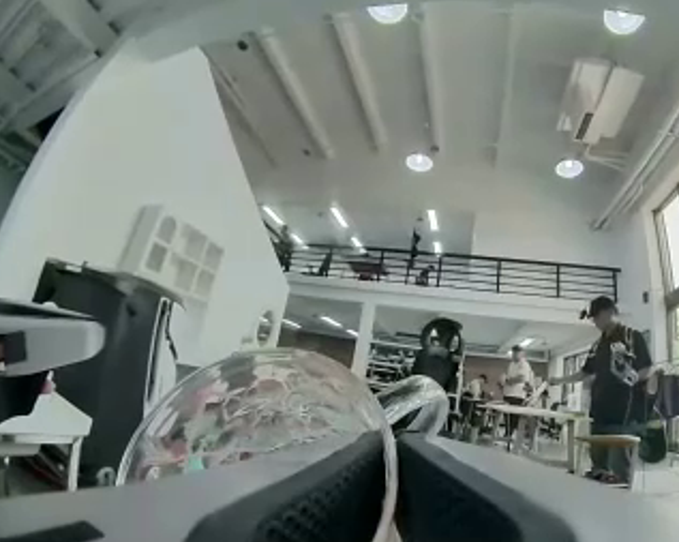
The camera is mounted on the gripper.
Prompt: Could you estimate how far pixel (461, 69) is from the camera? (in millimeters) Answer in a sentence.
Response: The z-distance from the camera to pixel (461, 69) is 4951 mm.

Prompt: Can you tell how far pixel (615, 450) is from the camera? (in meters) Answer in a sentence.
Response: Measured from the camera, pixel (615, 450) is 1.22 m away.

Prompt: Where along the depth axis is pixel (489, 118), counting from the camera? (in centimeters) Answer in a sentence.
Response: The camera is separated from pixel (489, 118) by 572 cm.

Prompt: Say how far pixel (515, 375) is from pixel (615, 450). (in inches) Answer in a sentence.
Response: Pixel (515, 375) and pixel (615, 450) are 143 in apart.

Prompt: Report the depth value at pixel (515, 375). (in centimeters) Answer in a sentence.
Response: Measured from the camera, pixel (515, 375) is 453 cm away.

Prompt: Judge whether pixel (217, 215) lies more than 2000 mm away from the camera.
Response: Yes

